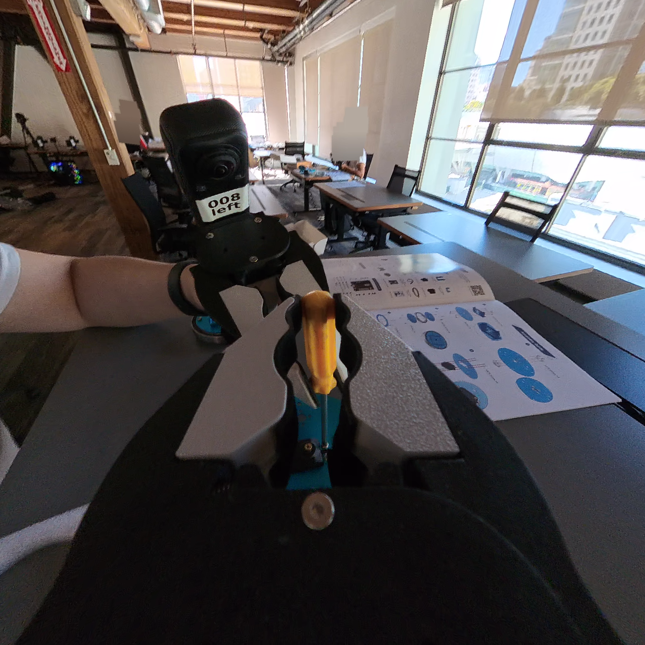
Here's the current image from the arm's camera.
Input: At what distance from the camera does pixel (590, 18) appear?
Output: Close to 2434 mm.
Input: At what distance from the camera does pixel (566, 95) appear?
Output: Close to 2687 mm.
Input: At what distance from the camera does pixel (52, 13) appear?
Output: Close to 2042 mm.
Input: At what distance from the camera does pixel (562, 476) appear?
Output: Close to 236 mm.
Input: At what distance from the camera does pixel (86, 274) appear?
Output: Close to 344 mm.
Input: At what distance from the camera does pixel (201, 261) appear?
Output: Close to 199 mm.
